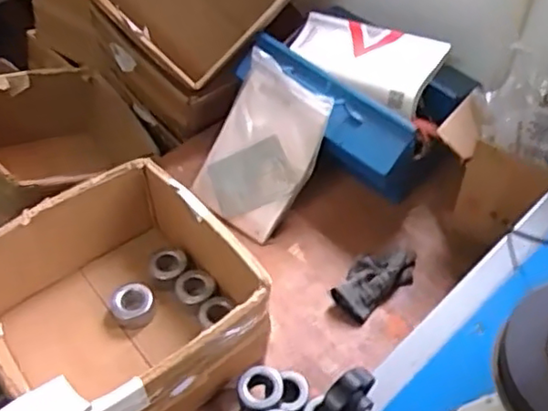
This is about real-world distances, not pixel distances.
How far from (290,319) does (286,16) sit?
578 millimetres

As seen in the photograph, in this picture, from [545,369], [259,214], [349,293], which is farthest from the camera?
[259,214]

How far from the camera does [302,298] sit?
1.025m

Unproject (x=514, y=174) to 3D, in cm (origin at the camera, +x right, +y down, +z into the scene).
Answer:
(36.3, -4.7, 96.3)

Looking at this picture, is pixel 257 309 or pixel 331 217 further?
pixel 331 217

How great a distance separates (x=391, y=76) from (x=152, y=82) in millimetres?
444

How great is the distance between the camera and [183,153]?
48.78 inches

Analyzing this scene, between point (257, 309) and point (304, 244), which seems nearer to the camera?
point (257, 309)

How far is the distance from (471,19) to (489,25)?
0.034 metres

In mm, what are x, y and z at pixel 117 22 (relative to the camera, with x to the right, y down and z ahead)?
(-263, -308, 1076)

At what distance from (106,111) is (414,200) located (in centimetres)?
70.0

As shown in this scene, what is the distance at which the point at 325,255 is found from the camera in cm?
108.0

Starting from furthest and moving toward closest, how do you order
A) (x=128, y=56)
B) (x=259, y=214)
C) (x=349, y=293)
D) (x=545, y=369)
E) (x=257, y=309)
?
(x=128, y=56)
(x=259, y=214)
(x=349, y=293)
(x=257, y=309)
(x=545, y=369)

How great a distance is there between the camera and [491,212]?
3.357ft

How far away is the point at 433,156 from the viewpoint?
4.124 ft

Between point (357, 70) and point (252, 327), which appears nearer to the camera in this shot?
point (252, 327)

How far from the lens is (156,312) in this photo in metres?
0.969

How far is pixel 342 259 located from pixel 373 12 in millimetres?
456

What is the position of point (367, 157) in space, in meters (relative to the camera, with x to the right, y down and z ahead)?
(0.150, -0.077, 1.021)

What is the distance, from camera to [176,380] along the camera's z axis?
78.2cm

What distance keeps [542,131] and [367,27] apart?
37.0 centimetres

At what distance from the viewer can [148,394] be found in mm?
756

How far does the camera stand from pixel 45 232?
934 mm
